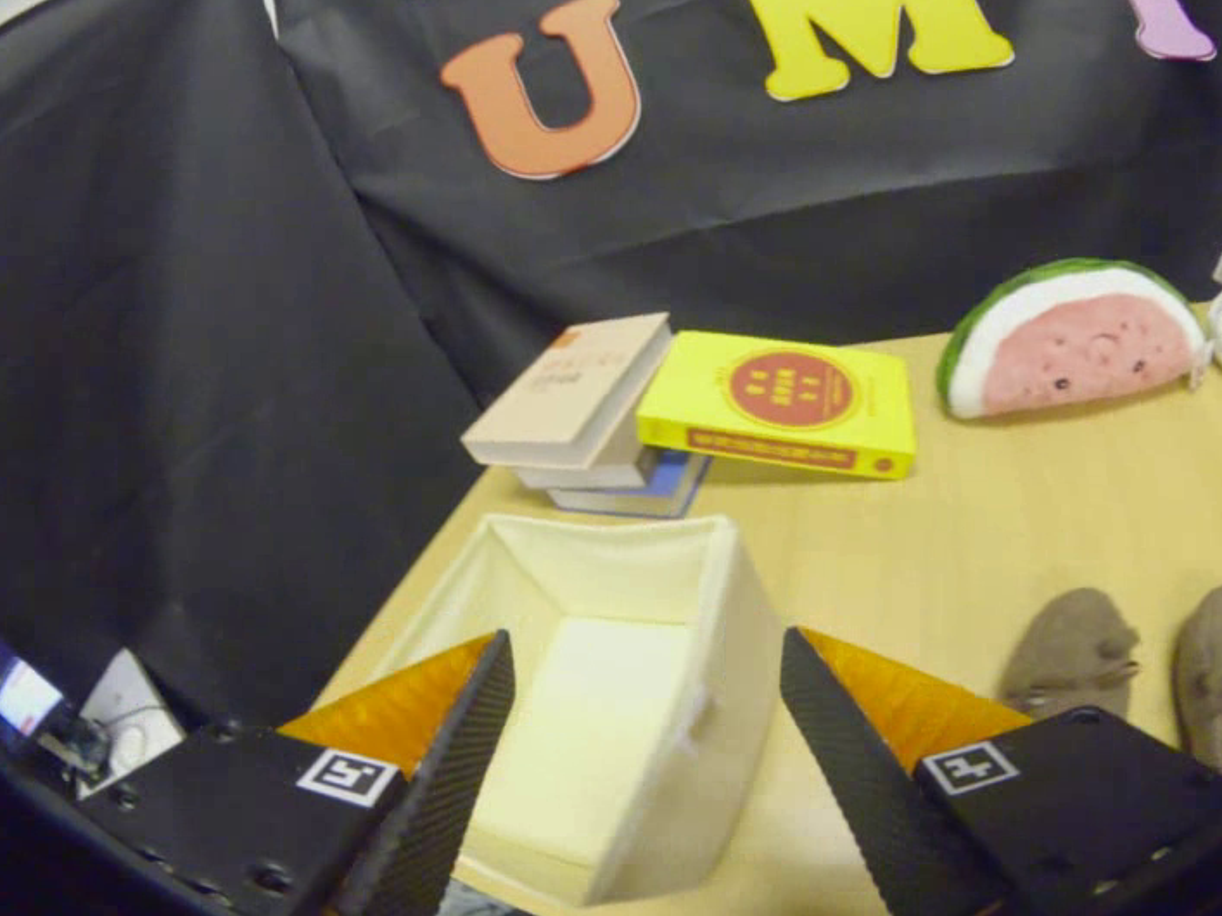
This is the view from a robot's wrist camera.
Operator: Which is the more faraway one, the yellow book located at (792, 403) or the storage box located at (631, 607)?
Robot: the yellow book
Operator: Report the longest visible dimension of the yellow book located at (792, 403). I need it in mm.
Robot: 257 mm
Operator: What distance separates the watermelon plush located at (1084, 334) from the storage box located at (631, 607), in mm?
Robot: 490 mm
